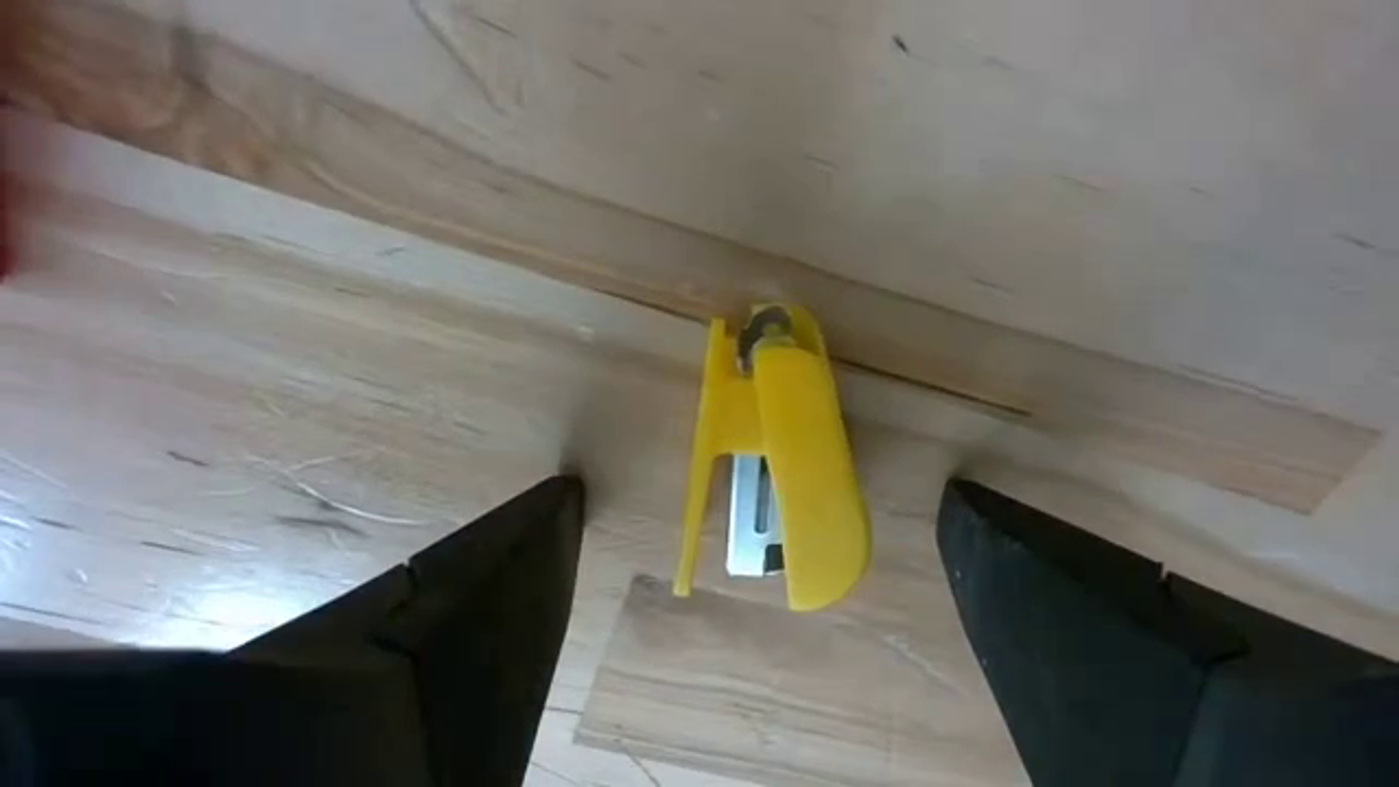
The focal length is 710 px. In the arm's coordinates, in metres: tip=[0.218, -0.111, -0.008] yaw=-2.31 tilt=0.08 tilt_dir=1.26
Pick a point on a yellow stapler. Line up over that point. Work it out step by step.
Yellow stapler: at (781, 457)
Spot straight below the gripper: (769, 523)
Error right in the picture: about 0.001 m
Error up in the picture: about 0.023 m
Picture right, in the arm's axes = (cos(yaw), sin(yaw)) = (cos(-2.31), sin(-2.31)) = (-0.674, -0.739)
Picture up, in the arm's axes = (-sin(yaw), cos(yaw)) = (0.739, -0.674)
Move = error right * picture right + error up * picture up = 0.001 * (-0.674, -0.739) + 0.023 * (0.739, -0.674) = (0.016, -0.016) m
Target = tip + move = (0.218, -0.111) + (0.016, -0.016) = (0.234, -0.127) m
Length of the move = sqrt(0.016^2 + (-0.016)^2) = 0.023 m
Already lined up (within 0.02 m)? 0.023 >= 0.02, so no
